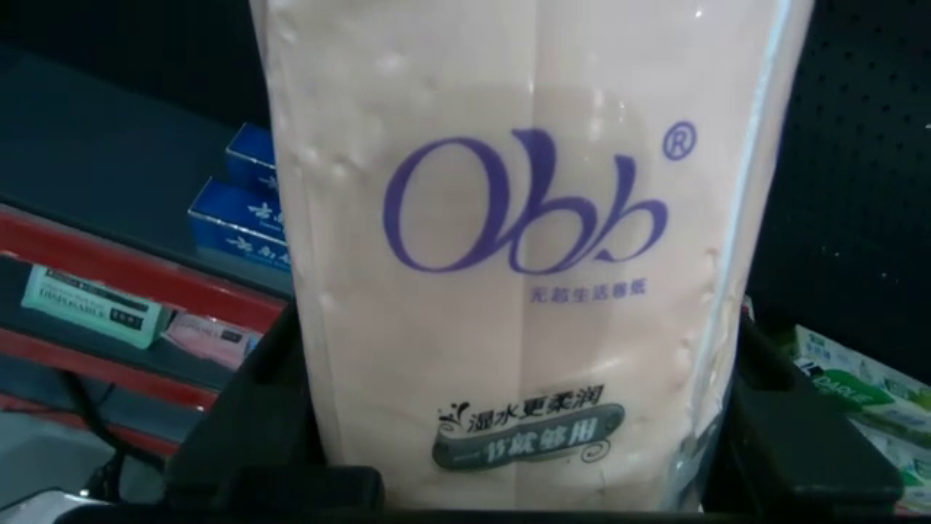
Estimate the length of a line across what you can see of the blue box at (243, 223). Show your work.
Real size ≈ 4.4 cm
Edge pixels: (235, 253), (252, 194)
Apparent size = sqrt((252 - 235)^2 + (253 - 194)^2) = 61 px
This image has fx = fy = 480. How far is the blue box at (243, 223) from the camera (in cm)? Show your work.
Distance = focal length * real size / apparent size = 480 * 4.4 / 61 = 34.6 cm
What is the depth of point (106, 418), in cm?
94.2
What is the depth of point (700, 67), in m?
0.054
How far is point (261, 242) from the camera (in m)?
0.343
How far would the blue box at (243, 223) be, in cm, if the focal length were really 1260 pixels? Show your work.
Distance = focal length * real size / apparent size = 1260 * 4.4 / 61 = 90.9 cm
